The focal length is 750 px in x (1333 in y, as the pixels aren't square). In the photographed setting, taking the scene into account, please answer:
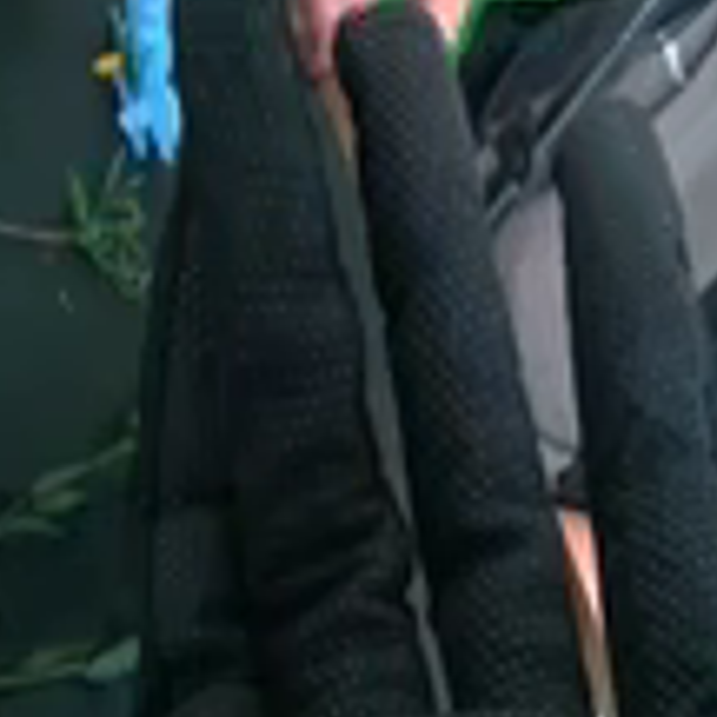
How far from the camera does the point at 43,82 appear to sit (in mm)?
265

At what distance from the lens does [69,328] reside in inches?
9.38

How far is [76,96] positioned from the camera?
0.904 feet

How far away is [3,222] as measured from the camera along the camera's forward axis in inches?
9.17

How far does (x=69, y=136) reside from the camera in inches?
10.52

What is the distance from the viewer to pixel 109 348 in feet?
0.812

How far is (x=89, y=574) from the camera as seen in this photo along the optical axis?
21.4 cm

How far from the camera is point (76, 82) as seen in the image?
278 millimetres

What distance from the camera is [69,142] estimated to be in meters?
0.266
